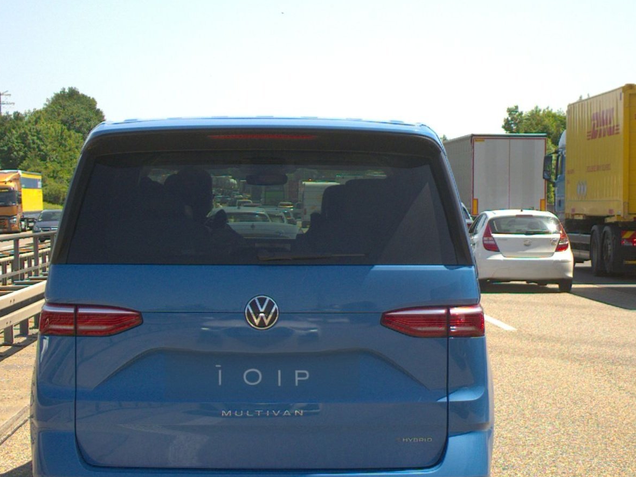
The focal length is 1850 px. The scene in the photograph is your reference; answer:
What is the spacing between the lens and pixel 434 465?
7.10m

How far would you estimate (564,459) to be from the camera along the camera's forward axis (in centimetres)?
1124

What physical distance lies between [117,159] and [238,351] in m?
0.89

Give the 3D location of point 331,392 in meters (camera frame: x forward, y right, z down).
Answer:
(7.07, 0.05, 0.58)

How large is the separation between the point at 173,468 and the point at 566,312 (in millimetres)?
20610

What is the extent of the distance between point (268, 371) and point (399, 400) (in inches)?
20.3

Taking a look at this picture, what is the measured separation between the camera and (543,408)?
14.1m

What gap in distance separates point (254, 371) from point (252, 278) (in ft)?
1.15

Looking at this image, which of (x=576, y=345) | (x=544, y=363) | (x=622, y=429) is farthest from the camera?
(x=576, y=345)

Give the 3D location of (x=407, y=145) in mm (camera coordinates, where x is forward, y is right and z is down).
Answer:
(7078, 345, -354)

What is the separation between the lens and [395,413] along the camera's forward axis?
7.09 meters

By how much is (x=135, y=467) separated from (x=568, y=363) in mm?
11702

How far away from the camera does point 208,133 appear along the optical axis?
23.8 feet

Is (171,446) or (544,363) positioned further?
(544,363)

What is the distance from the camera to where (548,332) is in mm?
22582

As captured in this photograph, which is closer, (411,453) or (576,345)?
(411,453)

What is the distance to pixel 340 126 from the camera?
757cm

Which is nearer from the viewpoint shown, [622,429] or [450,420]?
[450,420]

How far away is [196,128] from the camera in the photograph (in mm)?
7401

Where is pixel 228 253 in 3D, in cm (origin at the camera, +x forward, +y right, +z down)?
(717, -35, 6)

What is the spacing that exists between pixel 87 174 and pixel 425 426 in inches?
64.6

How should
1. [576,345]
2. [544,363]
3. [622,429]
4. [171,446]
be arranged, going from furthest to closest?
1. [576,345]
2. [544,363]
3. [622,429]
4. [171,446]

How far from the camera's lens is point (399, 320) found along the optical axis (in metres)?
7.07
